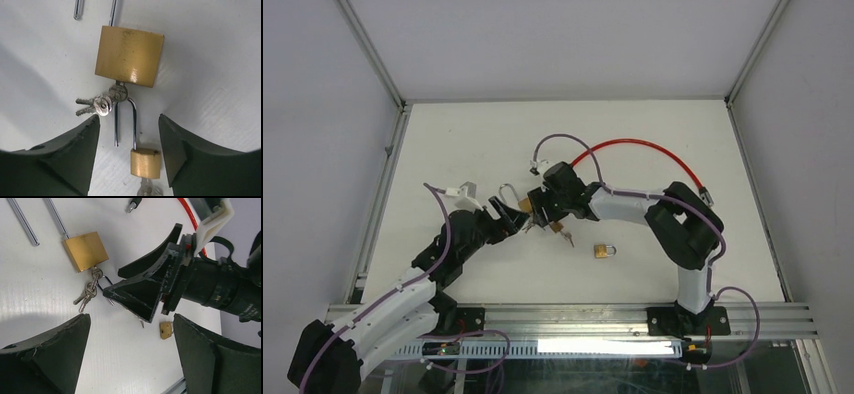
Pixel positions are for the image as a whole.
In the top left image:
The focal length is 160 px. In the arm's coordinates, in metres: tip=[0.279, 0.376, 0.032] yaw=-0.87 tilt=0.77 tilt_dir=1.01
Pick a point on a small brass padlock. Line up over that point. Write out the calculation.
Small brass padlock: pixel (145, 163)
Where the gripper would land: (132, 115)
Error right in the image ≈ 0.017 m
Error up in the image ≈ -0.044 m
Image right, in the arm's axes = (cos(yaw), sin(yaw)) = (cos(-0.87), sin(-0.87)) = (0.645, -0.764)
Image up, in the arm's axes = (-sin(yaw), cos(yaw)) = (0.764, 0.645)
Move = error right * image right + error up * image up = 0.017 * (0.645, -0.764) + (-0.044) * (0.764, 0.645) = (-0.023, -0.041) m
Target = tip + move = (0.279, 0.376) + (-0.023, -0.041) = (0.256, 0.335) m
Length of the move = sqrt((-0.023)^2 + (-0.041)^2) = 0.047 m
Lined up to begin with (within 0.02 m)? 0.047 >= 0.02, so no
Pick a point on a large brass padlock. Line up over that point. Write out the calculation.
Large brass padlock: pixel (129, 56)
Where the gripper would land: (132, 115)
Error right in the image ≈ 0.002 m
Error up in the image ≈ 0.056 m
Image right, in the arm's axes = (cos(yaw), sin(yaw)) = (cos(-0.87), sin(-0.87)) = (0.645, -0.764)
Image up, in the arm's axes = (-sin(yaw), cos(yaw)) = (0.764, 0.645)
Move = error right * image right + error up * image up = 0.002 * (0.645, -0.764) + 0.056 * (0.764, 0.645) = (0.044, 0.035) m
Target = tip + move = (0.279, 0.376) + (0.044, 0.035) = (0.323, 0.411) m
Length of the move = sqrt(0.044^2 + 0.035^2) = 0.056 m
Lined up to begin with (within 0.02 m)? 0.056 >= 0.02, so no
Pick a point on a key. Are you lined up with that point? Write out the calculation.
Key: pixel (118, 95)
Where the gripper would land: (132, 115)
Error right in the image ≈ -0.011 m
Error up in the image ≈ 0.021 m
Image right, in the arm's axes = (cos(yaw), sin(yaw)) = (cos(-0.87), sin(-0.87)) = (0.645, -0.764)
Image up, in the arm's axes = (-sin(yaw), cos(yaw)) = (0.764, 0.645)
Move = error right * image right + error up * image up = -0.011 * (0.645, -0.764) + 0.021 * (0.764, 0.645) = (0.009, 0.022) m
Target = tip + move = (0.279, 0.376) + (0.009, 0.022) = (0.288, 0.398) m
Length of the move = sqrt(0.009^2 + 0.022^2) = 0.024 m
Lined up (within 0.02 m)? 0.024 >= 0.02, so no
